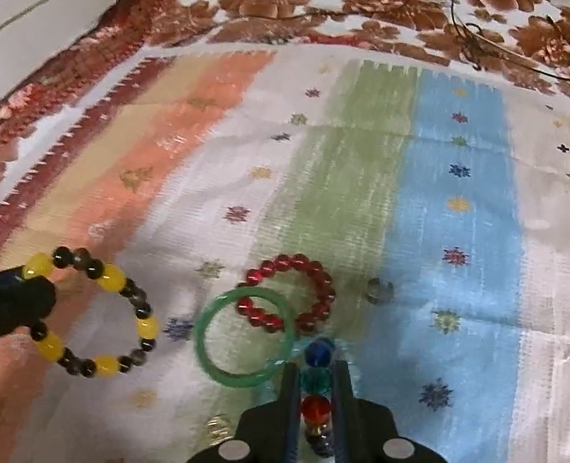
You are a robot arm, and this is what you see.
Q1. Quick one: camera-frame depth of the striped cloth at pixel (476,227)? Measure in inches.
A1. 12.2in

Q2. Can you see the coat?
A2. no

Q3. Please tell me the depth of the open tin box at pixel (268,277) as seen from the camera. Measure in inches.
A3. not in frame

